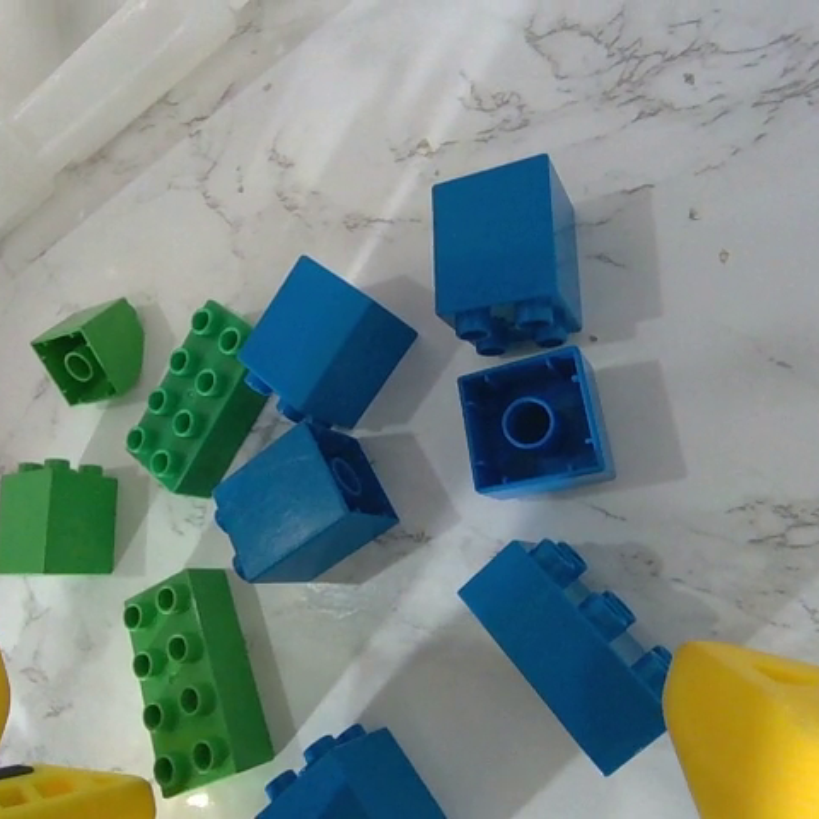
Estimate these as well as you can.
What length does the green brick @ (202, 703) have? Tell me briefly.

6.1 centimeters, roughly.

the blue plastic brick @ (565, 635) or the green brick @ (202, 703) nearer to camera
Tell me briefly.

The blue plastic brick, by the look of it.

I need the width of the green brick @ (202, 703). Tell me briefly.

I'd say 3.6 centimeters.

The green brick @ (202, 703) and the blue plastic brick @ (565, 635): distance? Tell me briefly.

It's about 11.3 centimeters.

